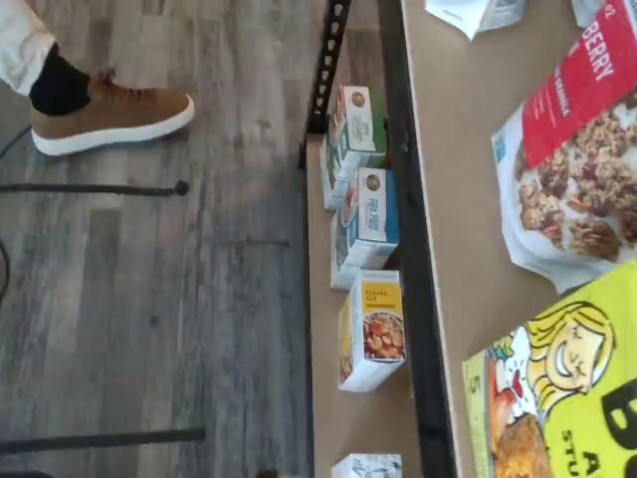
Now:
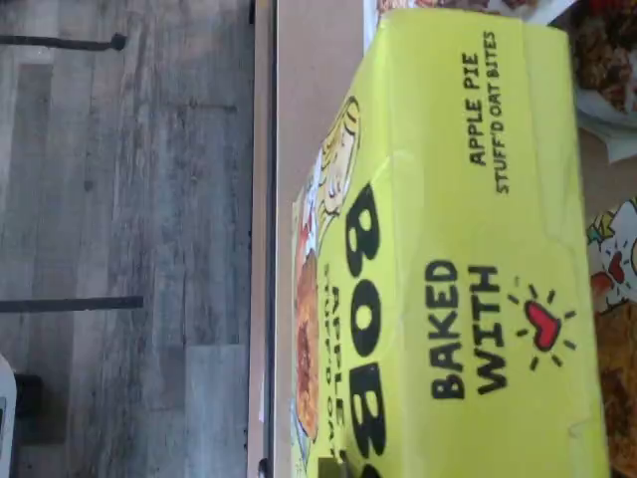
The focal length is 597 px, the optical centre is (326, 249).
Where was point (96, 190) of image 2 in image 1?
[161, 325]
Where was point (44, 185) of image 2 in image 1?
[112, 322]
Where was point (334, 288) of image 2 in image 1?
[588, 453]
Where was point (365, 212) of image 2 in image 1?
[636, 401]
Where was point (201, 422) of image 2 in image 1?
out of view
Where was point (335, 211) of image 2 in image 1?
[577, 389]
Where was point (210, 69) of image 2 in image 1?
[264, 209]
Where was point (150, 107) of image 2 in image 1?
[211, 245]
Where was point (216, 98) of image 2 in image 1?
[270, 235]
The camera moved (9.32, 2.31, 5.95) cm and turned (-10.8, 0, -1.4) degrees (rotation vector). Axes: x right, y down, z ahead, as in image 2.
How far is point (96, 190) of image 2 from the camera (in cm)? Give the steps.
Same point in image 1: (161, 325)
Lens distortion: small
Without the rotation = (161, 325) rotated by (10.8, 0, 1.4) degrees = (161, 208)
Parallax in x = 161 - 96 = 65 px
Pixels from centre = 161 - 326 = -165 px
Depth = (focal length · move right - pixels from centre · move ahead) / parallax = (597 · 9.32 - (-165) · 5.95) / 65 = (5564.04 - (-981.75)) / 65 = 6545.79 / 65 = 100.7 cm
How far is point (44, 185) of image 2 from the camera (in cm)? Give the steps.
Same point in image 1: (112, 322)
Lens distortion: small
Without the rotation = (112, 322) rotated by (10.8, 0, 1.4) degrees = (113, 204)
Parallax in x = 113 - 44 = 69 px
Pixels from centre = 113 - 326 = -213 px
Depth = (focal length · move right - pixels from centre · move ahead) / parallax = (597 · 9.32 - (-213) · 5.95) / 69 = (5564.04 - (-1267.35)) / 69 = 6831.39 / 69 = 99.0 cm
